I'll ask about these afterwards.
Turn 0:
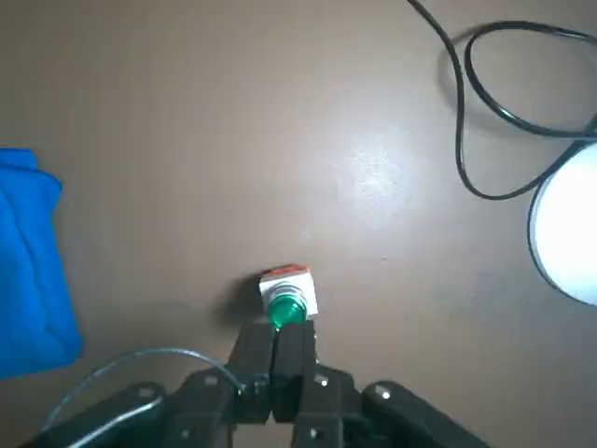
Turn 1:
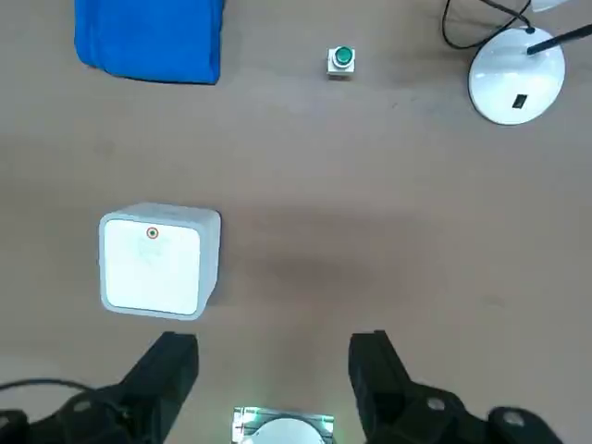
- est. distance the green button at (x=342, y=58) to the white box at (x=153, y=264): 383 mm
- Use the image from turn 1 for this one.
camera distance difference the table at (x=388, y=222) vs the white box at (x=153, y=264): 102 mm
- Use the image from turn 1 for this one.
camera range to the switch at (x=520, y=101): 525 mm
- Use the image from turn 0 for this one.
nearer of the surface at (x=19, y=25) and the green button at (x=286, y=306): the green button at (x=286, y=306)
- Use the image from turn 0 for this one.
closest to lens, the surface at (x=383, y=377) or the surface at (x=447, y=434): the surface at (x=447, y=434)
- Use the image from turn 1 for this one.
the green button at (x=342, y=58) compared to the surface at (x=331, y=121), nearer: the green button at (x=342, y=58)
